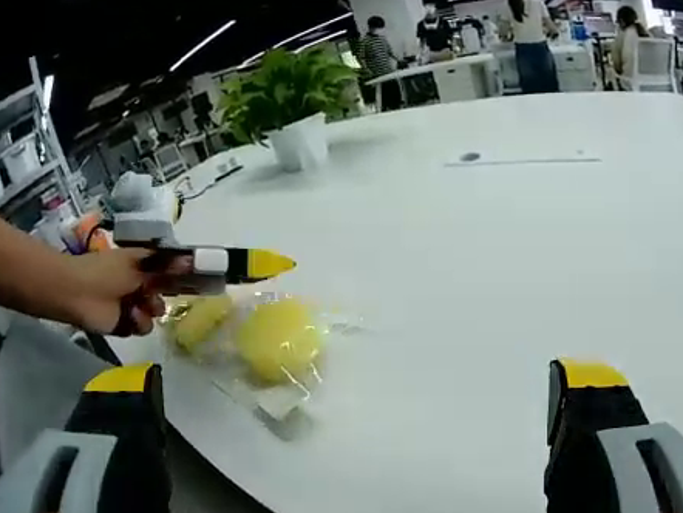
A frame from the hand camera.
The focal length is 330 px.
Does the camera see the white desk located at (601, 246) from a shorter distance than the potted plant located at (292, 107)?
Yes
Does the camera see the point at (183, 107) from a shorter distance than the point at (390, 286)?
No
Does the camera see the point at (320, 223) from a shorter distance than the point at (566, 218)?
No
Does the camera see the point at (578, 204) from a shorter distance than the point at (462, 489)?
No
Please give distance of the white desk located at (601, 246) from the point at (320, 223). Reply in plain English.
It's about 0.403 m.
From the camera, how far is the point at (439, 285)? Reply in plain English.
It's roughly 0.313 m from the lens.
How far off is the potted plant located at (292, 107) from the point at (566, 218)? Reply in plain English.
About 0.646 m apart.
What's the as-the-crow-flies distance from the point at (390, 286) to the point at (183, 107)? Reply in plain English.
They're about 6.560 m apart.
